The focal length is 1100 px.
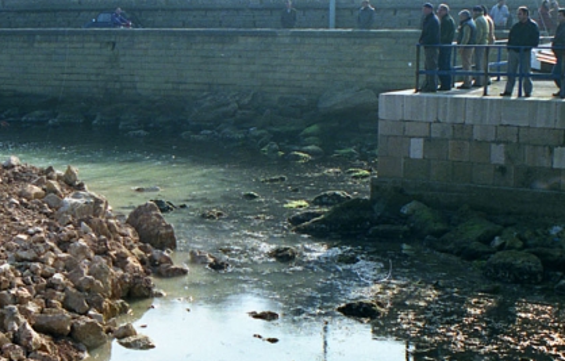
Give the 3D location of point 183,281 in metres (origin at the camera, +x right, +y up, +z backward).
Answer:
(-1.17, -1.19, -12.95)

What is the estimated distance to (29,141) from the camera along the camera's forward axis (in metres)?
27.3

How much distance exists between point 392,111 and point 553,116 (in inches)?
91.7

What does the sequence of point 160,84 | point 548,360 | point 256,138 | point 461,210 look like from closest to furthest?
point 548,360, point 461,210, point 256,138, point 160,84

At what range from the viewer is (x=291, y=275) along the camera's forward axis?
1341 centimetres

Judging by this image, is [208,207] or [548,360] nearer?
[548,360]

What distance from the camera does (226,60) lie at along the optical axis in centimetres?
2932

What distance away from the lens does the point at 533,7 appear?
102 feet

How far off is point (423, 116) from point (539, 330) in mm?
5178

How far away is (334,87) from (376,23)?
5262 mm

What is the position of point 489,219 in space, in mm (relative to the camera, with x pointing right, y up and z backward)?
(2803, -538, -15249)

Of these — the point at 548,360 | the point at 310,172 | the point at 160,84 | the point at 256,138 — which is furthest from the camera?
the point at 160,84

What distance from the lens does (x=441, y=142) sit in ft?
52.0

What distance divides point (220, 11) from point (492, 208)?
2124 cm

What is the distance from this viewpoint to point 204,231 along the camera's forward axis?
15.8 meters

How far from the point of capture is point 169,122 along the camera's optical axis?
94.8 ft

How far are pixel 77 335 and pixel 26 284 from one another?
94 centimetres

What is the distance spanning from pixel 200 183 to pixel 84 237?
786cm

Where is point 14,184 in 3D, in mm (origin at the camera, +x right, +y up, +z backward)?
(-3769, -50, -15315)

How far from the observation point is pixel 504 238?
14.3 m

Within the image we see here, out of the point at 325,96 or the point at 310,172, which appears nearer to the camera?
the point at 310,172

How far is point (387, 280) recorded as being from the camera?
43.3 ft
